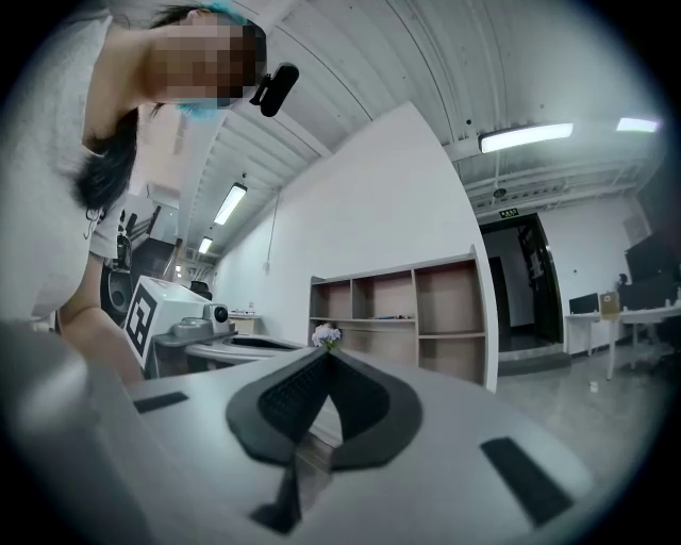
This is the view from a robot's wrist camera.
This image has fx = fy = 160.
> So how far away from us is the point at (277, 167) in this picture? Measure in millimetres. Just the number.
1879
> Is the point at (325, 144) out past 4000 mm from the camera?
No
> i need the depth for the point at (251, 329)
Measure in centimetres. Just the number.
131.5
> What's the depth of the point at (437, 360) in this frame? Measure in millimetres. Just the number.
592
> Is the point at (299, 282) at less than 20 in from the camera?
No
